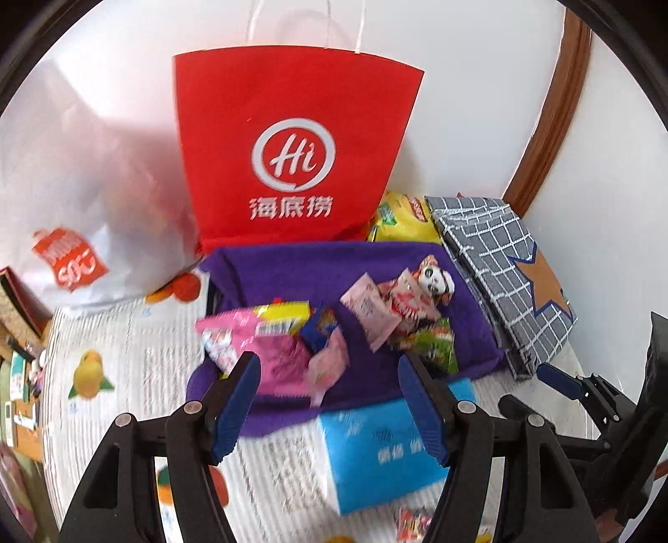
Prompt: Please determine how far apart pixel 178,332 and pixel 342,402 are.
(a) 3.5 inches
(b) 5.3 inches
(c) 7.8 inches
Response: c

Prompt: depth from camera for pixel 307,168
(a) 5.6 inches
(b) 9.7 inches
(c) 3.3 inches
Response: b

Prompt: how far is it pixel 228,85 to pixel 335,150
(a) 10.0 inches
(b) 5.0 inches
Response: b

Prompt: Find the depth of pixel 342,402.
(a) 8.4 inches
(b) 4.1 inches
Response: a

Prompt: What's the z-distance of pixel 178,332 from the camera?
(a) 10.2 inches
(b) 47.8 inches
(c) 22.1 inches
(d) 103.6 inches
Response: a

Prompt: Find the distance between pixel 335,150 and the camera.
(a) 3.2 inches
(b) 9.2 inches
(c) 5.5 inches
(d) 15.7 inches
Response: b

